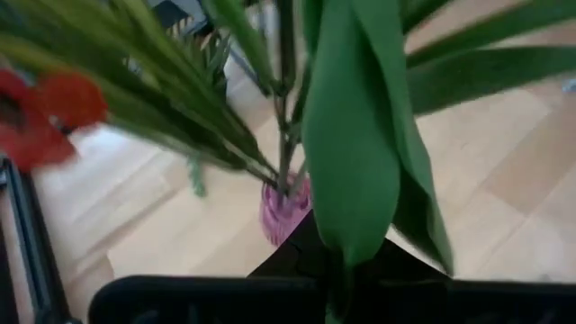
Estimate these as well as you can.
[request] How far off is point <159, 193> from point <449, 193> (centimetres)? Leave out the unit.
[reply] 33.9
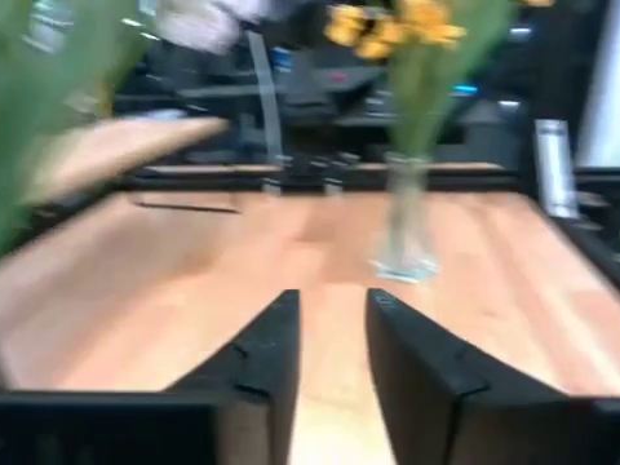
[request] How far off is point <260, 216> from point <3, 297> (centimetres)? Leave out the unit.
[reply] 34.8
